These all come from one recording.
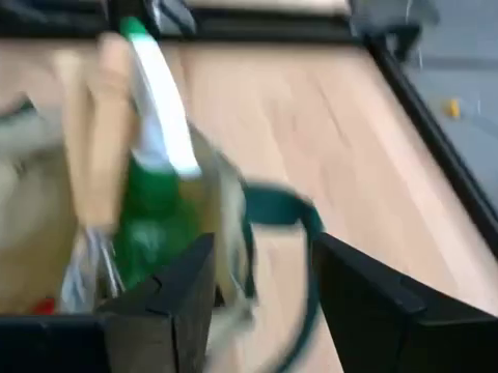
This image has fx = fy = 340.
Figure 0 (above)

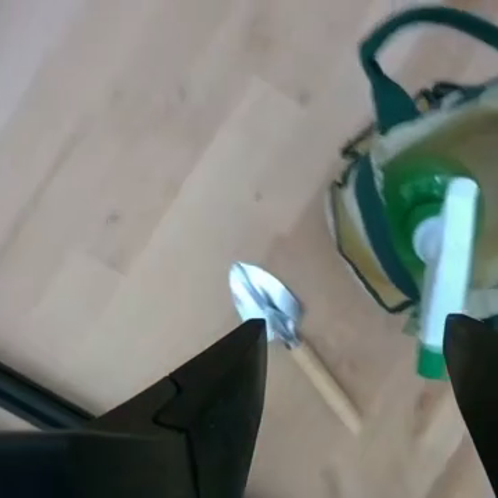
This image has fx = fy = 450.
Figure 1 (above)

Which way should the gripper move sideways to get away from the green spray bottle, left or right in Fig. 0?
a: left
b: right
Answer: b: right
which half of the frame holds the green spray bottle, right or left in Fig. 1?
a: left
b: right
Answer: b: right
